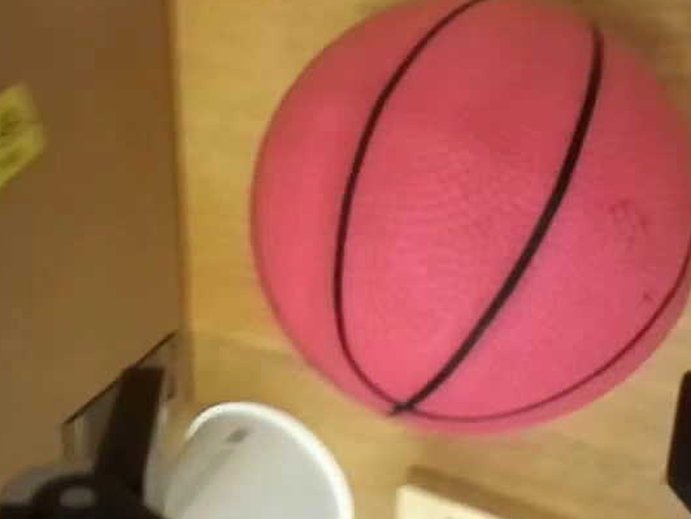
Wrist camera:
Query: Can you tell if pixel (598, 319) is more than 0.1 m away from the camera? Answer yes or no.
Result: Yes
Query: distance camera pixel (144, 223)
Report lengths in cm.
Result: Depth: 37.8 cm.
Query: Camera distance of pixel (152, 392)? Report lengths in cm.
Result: I'd estimate 14.4 cm.
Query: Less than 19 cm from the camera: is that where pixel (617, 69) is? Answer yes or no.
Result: No
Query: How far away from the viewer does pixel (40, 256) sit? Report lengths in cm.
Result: Its depth is about 31.9 cm.
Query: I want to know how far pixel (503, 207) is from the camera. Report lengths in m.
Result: Its depth is about 0.233 m.
